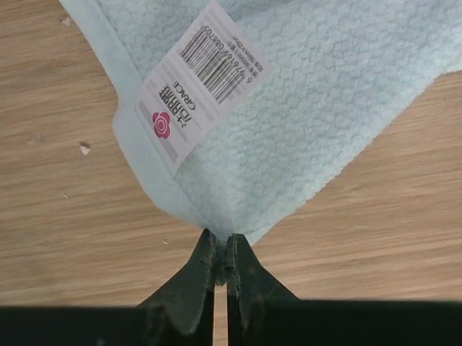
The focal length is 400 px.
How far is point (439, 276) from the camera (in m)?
0.22
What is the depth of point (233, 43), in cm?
14.4
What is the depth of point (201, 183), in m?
0.16
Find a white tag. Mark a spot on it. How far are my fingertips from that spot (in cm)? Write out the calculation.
Where the fingertips would meet: pixel (224, 242), depth ≈ 14.9 cm
White tag: pixel (214, 66), depth ≈ 14.5 cm
Forward = object depth - fingertip depth = 14.5 - 14.9 = -0.4 cm
Right of the fingertips ≈ -0.4 cm
Down from the fingertips ≈ -6.4 cm
Straight-line distance = √(forward² + right² + down²) = √((-0.4)² + (-0.4)² + (-6.4)²) = 6.4 cm
